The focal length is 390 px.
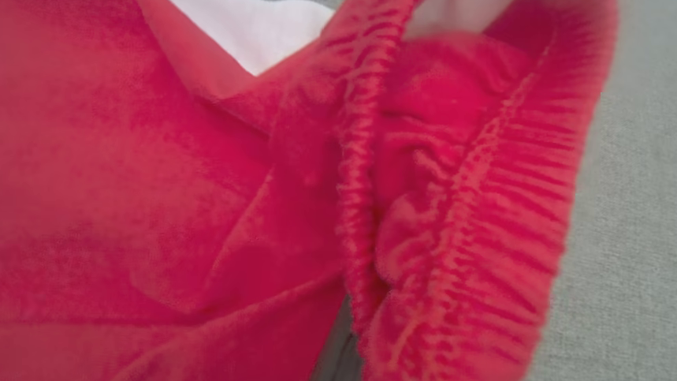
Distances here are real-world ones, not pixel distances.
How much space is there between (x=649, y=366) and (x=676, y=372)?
0.012 m

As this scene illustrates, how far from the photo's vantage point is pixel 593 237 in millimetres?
159

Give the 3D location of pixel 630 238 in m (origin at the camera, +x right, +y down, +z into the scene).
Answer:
(0.134, 0.023, 0.161)

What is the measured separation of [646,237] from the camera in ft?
0.534

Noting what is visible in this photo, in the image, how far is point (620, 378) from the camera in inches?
5.29

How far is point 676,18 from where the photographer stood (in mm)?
210

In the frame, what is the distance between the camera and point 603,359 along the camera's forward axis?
13.8 centimetres

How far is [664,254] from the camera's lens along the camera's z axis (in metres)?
0.161

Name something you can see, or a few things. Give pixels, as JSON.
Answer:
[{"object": "red garment", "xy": [132, 191]}]

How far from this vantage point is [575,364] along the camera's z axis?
5.33 inches

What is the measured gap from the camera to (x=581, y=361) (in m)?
0.136

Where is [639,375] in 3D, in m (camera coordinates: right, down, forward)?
(0.115, 0.072, 0.135)

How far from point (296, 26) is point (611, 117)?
0.167 metres
